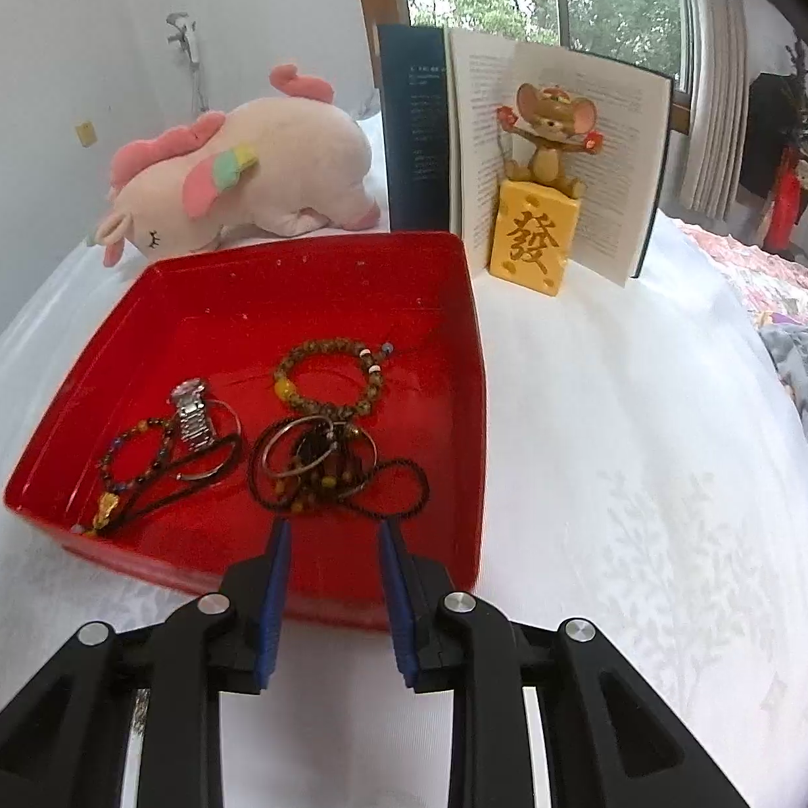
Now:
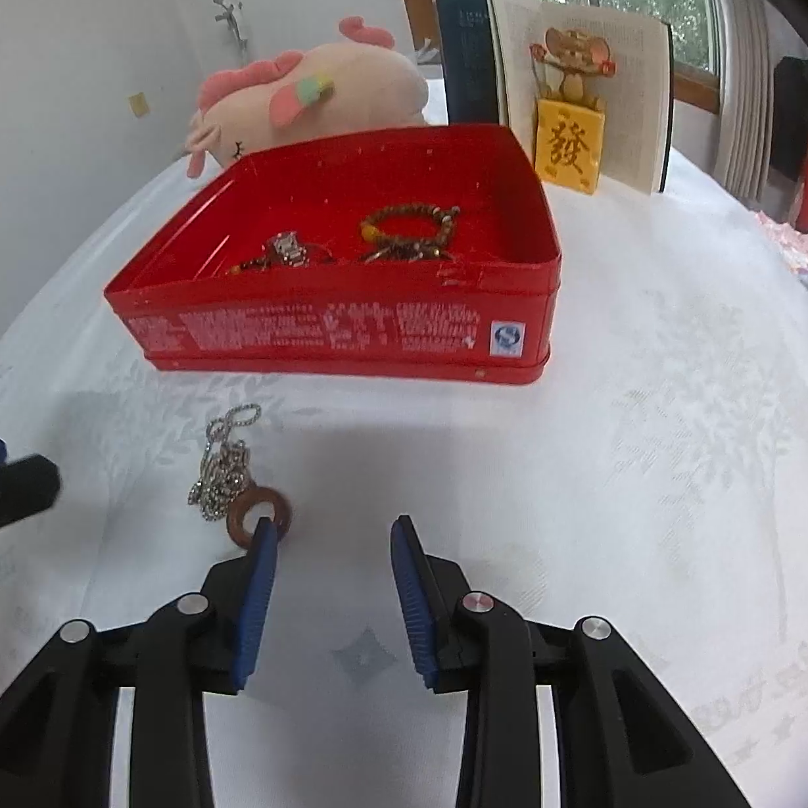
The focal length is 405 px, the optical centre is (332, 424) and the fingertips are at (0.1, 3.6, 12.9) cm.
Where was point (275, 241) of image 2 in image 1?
[179, 398]
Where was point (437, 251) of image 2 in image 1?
[357, 429]
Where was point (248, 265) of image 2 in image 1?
[154, 424]
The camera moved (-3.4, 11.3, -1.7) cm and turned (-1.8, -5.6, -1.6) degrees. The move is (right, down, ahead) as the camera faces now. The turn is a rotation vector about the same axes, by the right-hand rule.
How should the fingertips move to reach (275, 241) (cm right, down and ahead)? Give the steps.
In image 1: (179, 398)
Lens distortion: too large to triangulate
Depth by eye ≈ 28.3 cm
Right of the camera ≈ -4.3 cm
Down from the camera ≈ -13.9 cm
From the fingertips = (right, down, depth) - fingertips = (-4.3, -13.9, 28.3) - (0.1, 3.6, 12.9) = (-4.4, -17.5, 15.4) cm
Between the fingers? no
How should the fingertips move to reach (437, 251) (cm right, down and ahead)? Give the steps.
In image 1: (357, 429)
Lens distortion: too large to triangulate
Depth by eye ≈ 24.5 cm
Right of the camera ≈ 7.0 cm
Down from the camera ≈ -11.5 cm
From the fingertips = (right, down, depth) - fingertips = (7.0, -11.5, 24.5) - (0.1, 3.6, 12.9) = (6.9, -15.1, 11.6) cm
Between the fingers? no
